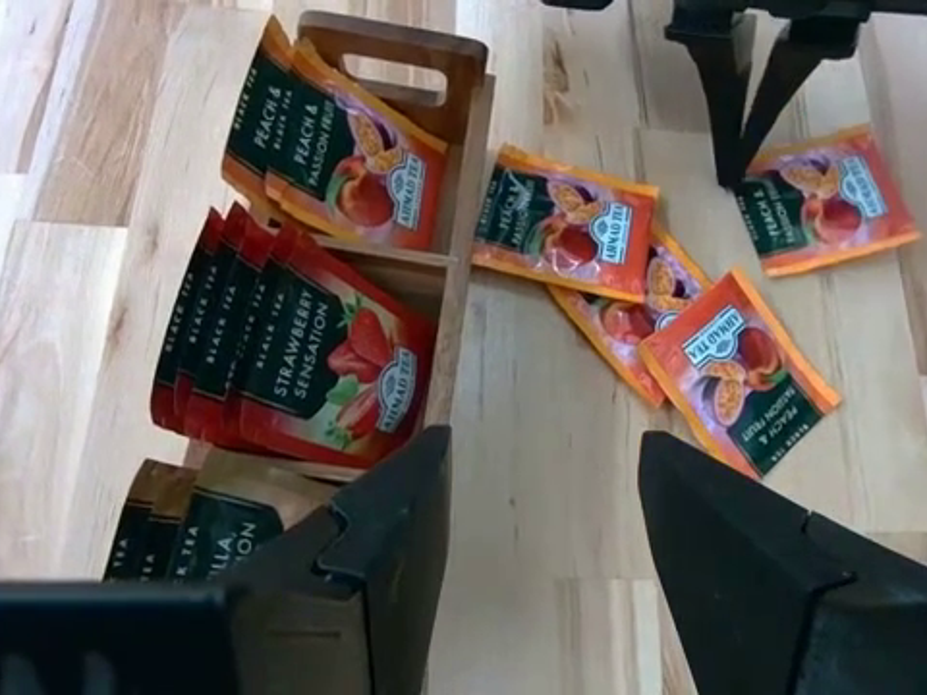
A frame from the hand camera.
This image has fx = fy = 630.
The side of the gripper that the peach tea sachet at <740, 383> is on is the right.
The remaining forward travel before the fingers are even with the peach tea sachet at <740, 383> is 15.0 centimetres.
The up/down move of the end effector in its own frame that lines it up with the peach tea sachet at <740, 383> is 4.8 centimetres down.
